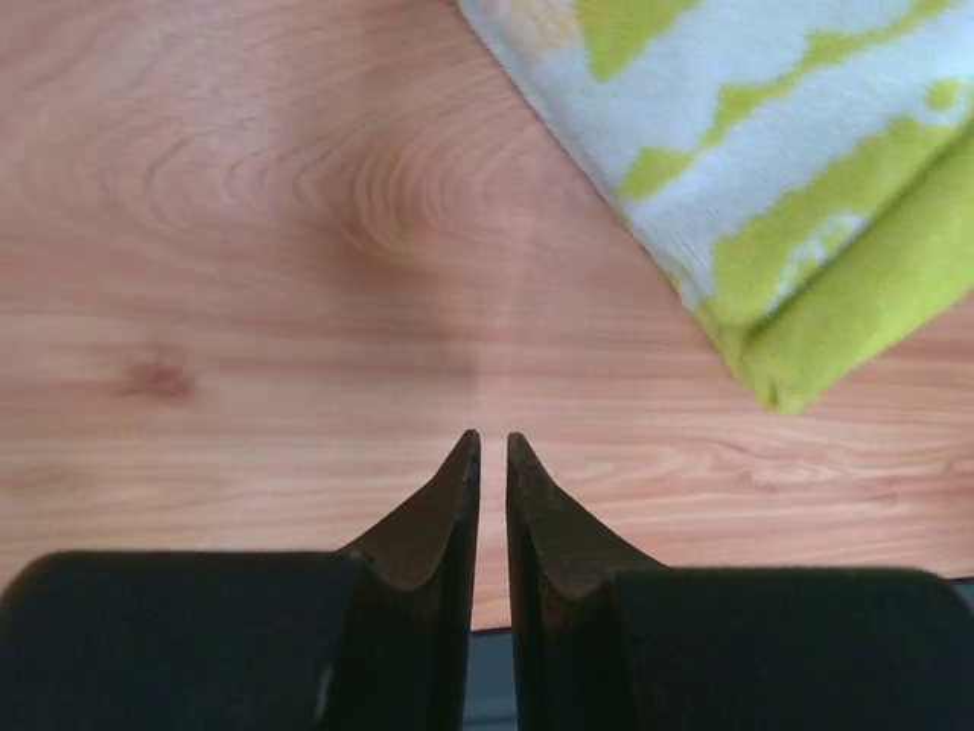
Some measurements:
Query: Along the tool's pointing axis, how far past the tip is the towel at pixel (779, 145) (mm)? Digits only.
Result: 36
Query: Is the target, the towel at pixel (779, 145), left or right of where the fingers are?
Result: right
